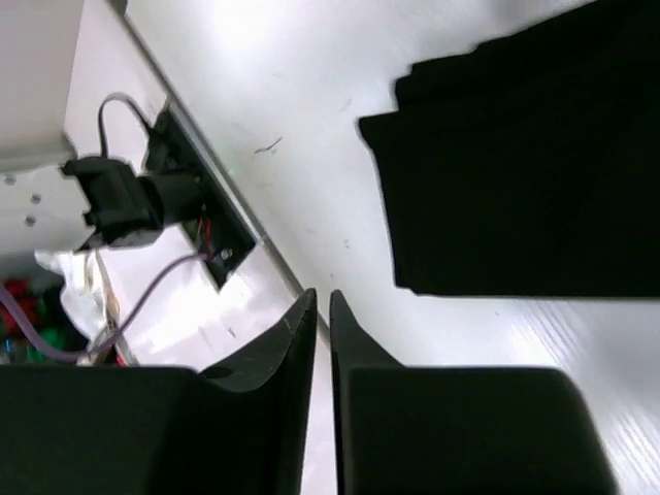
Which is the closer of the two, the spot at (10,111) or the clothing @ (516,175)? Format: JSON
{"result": "clothing @ (516,175)"}

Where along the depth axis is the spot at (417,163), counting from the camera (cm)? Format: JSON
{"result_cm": 28.4}

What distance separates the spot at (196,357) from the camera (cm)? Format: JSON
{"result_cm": 61.4}

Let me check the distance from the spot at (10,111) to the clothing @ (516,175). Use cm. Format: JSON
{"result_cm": 69.9}

